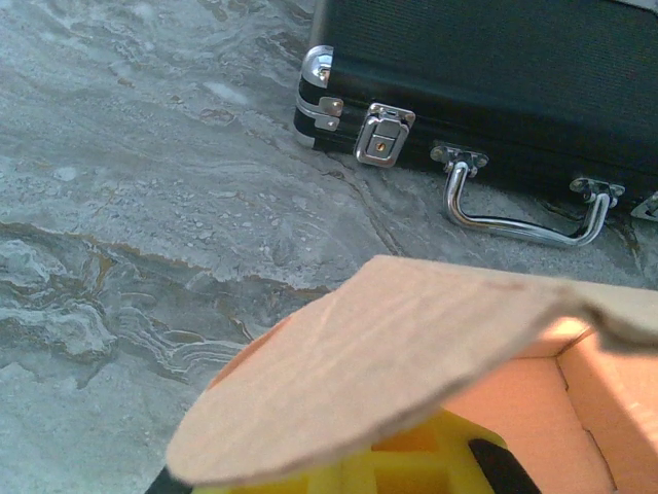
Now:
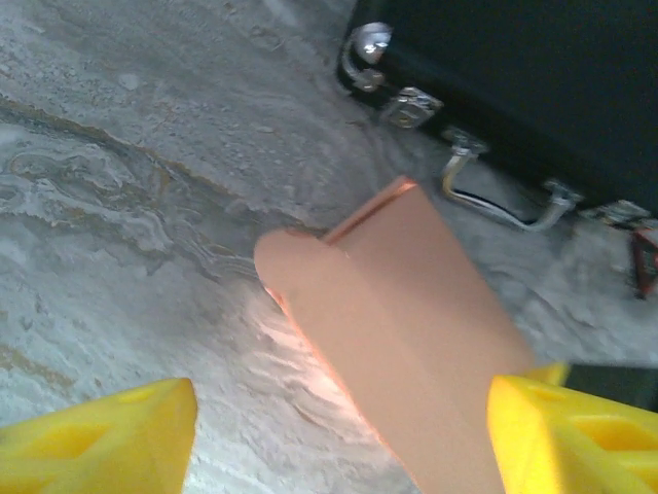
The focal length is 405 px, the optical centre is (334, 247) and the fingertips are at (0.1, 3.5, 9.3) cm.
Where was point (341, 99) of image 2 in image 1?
[309, 154]
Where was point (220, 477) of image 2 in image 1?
out of view
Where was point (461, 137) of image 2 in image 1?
[450, 151]
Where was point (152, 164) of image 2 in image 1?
[90, 249]
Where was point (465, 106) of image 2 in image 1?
[439, 109]
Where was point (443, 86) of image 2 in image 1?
[407, 92]
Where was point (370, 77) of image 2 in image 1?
[329, 108]
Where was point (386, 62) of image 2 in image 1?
[337, 81]
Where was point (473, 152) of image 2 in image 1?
[471, 166]
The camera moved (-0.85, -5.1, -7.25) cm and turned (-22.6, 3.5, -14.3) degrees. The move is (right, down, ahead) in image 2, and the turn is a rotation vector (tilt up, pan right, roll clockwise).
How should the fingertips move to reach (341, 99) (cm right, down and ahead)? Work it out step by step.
In image 1: (309, 154)
Lens distortion: small
With the camera's turn undone = (309, 154) rotated by (22.6, -3.5, 14.3) degrees = (328, -49)
Disparity in y = -49 − 99 = -148 px
Pixels from centre = -49 − 247 = -296 px
Depth = (focal length × move down − pixels from centre × move ahead) ÷ disparity = (405 × (-5.1) − (-296) × (-7.25)) ÷ (-148) = (-2065.5 − 2146) ÷ (-148) = -4211.5 ÷ (-148) = 28.5 cm
Right of the camera = (x − centre x) × depth ÷ focal length = (341 − 334) × 28.5 ÷ 405 = 0.5 cm
Down from the camera = (y − centre y) × depth ÷ focal length = (99 − 247) × 28.5 ÷ 405 = -10.4 cm
From the fingertips = (right, down, depth) − fingertips = (0.5, -10.4, 28.5) − (0.1, 3.5, 9.3) = (0.4, -13.9, 19.2) cm
Is that point where the fingertips would close? no
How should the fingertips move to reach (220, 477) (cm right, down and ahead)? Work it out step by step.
In image 1: out of view, so can't triangulate
Estimated depth ≈ 23.0 cm
Right of the camera = (x − centre x) × depth ÷ focal length = (220 − 334) × 23.0 ÷ 405 = -6.5 cm
Down from the camera = (y − centre y) × depth ÷ focal length = (477 − 247) × 23.0 ÷ 405 = 13.1 cm
From the fingertips = (right, down, depth) − fingertips = (-6.5, 13.1, 23.0) − (0.1, 3.5, 9.3) = (-6.6, 9.6, 13.7) cm
Is that point where the fingertips would close? no
